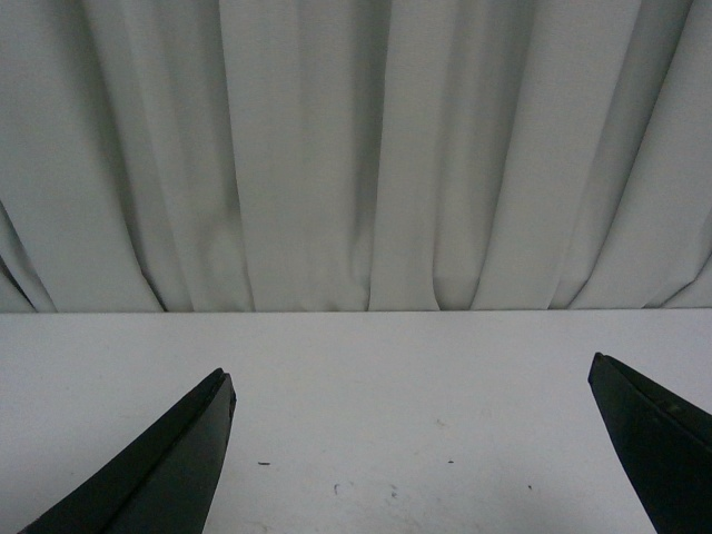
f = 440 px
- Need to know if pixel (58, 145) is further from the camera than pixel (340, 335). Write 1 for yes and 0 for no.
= 0
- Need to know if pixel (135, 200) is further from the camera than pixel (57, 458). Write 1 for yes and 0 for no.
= 1
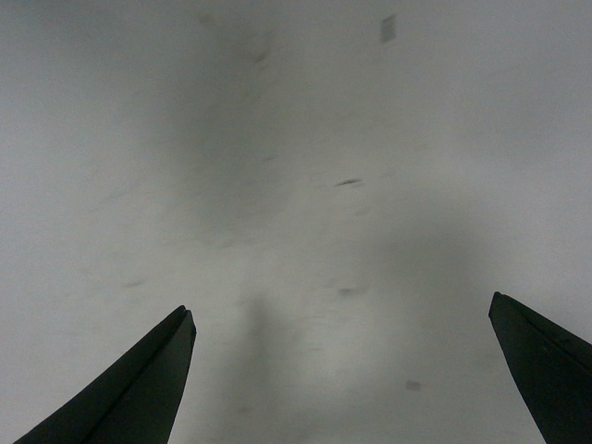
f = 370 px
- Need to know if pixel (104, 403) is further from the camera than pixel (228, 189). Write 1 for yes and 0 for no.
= 0
